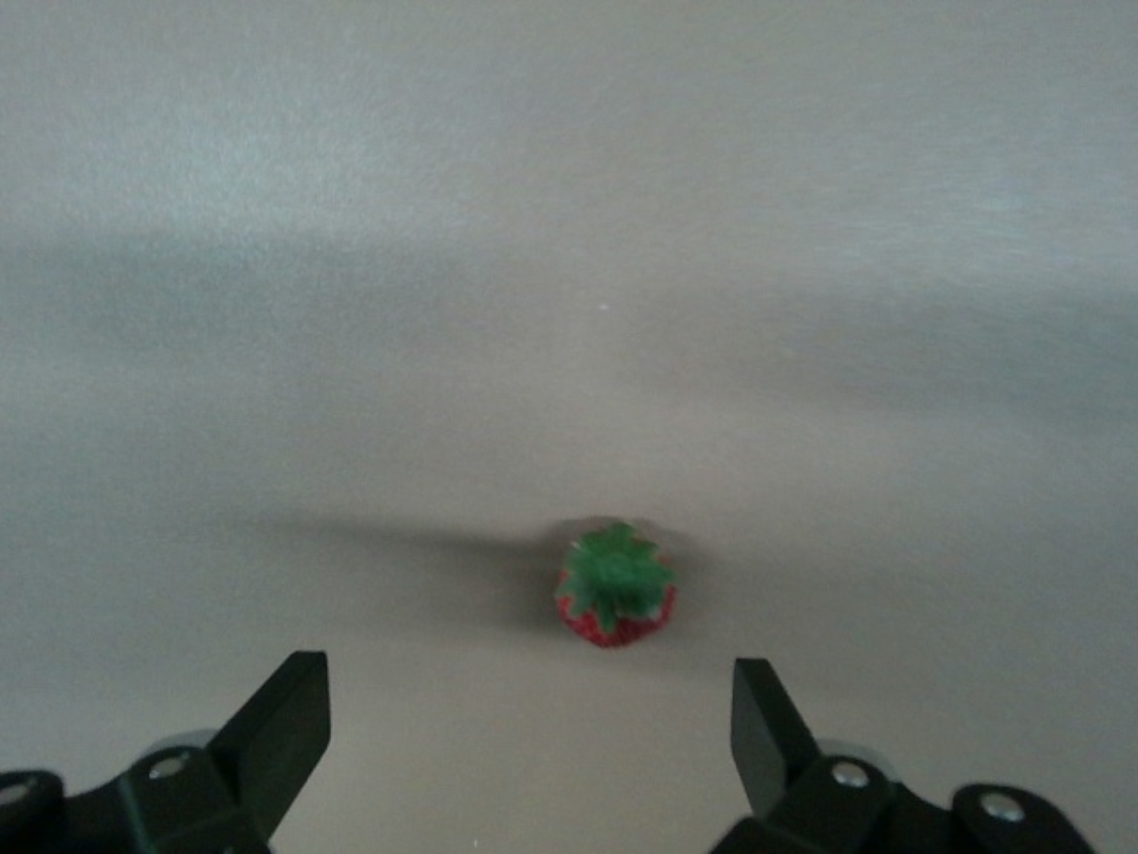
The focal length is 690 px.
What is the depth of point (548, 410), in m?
0.188
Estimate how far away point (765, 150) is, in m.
0.167
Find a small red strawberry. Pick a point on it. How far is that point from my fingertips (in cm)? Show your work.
Where the fingertips would meet: pixel (531, 695), depth ~ 16.4 cm
Small red strawberry: pixel (614, 595), depth ~ 18.6 cm
Ahead = object depth - fingertip depth = 18.6 - 16.4 = 2.2 cm
Right of the fingertips ~ 2.1 cm
Down from the fingertips ~ -1.9 cm
Straight-line distance = sqrt(ahead**2 + right**2 + down**2) = sqrt(2.2**2 + 2.1**2 + (-1.9)**2) = 3.6 cm
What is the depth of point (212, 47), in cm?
17.5
